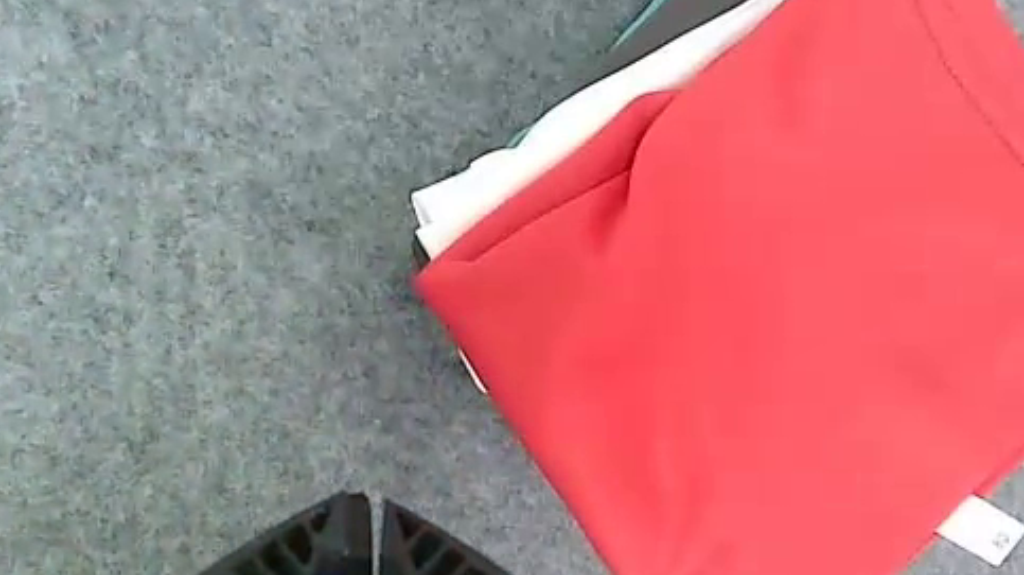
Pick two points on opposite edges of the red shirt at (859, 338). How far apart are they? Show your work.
True span ~ 14.9 cm
Edges: (635, 61), (984, 493)
Span in the image = sqrt((984 - 635)**2 + (493 - 61)**2) = 555 px
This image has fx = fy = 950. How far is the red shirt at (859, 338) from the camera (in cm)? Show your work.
Depth = focal length * true span / span in the image = 950 * 14.9 / 555 = 25.5 cm
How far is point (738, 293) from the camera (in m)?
0.243
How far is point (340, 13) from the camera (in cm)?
27.5
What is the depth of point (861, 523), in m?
0.250
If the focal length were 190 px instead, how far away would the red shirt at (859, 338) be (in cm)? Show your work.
Depth = focal length * true span / span in the image = 190 * 14.9 / 555 = 5.1 cm
